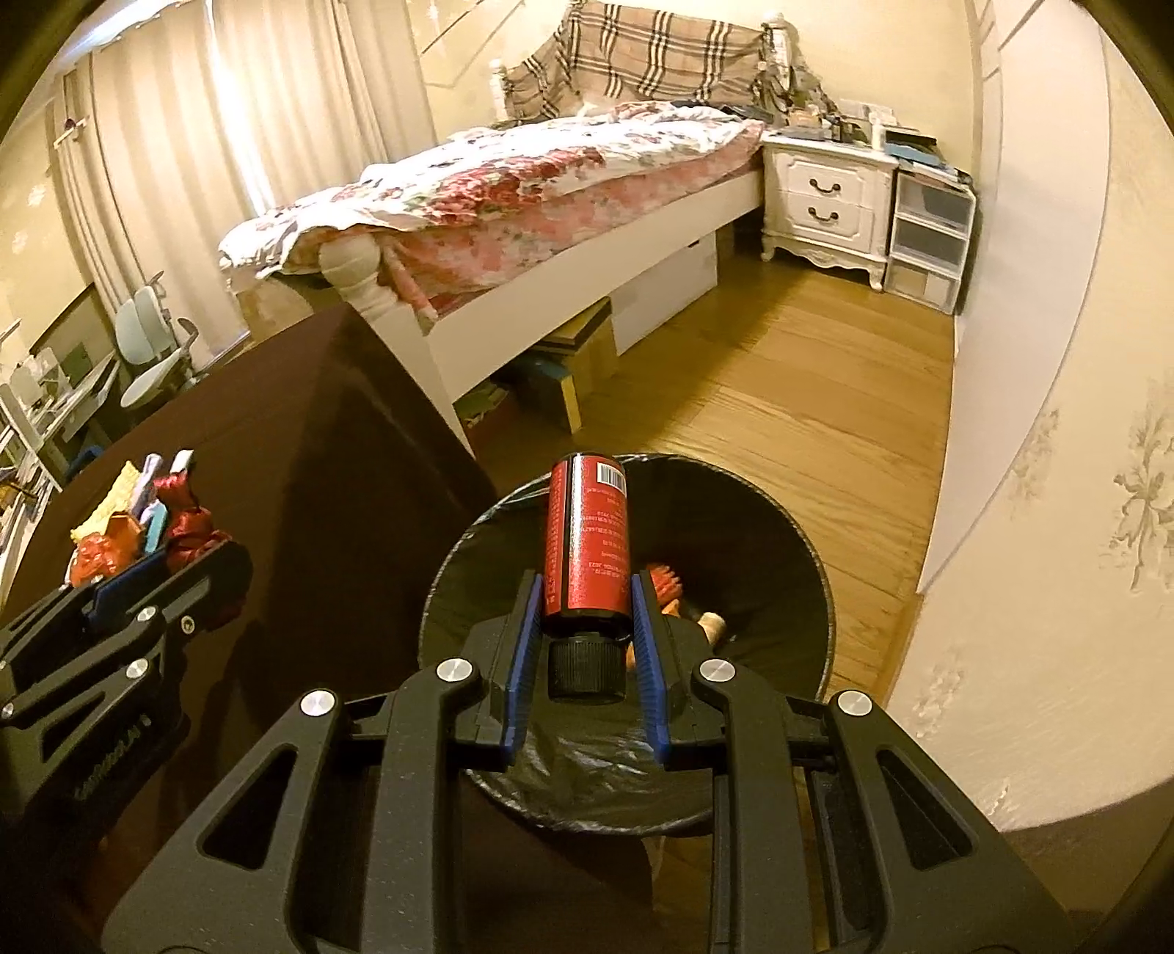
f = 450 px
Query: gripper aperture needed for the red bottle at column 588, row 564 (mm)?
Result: The estimated width of the red bottle at column 588, row 564 is 22 millimeters.
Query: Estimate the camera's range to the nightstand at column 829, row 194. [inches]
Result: Looking through the camera, the nightstand at column 829, row 194 is about 49.8 inches away.
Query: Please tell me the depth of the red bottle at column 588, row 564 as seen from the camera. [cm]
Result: In camera coordinates, the red bottle at column 588, row 564 has a depth of 11.2 centimeters.
